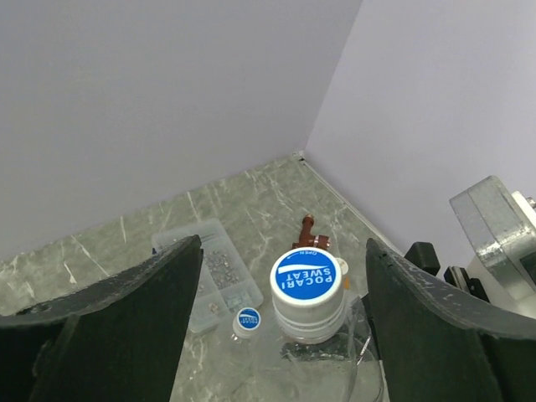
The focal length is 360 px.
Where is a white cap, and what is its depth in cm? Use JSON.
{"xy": [305, 276], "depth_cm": 14.4}
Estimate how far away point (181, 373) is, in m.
0.561
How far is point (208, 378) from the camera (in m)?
0.567
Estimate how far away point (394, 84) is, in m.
0.784
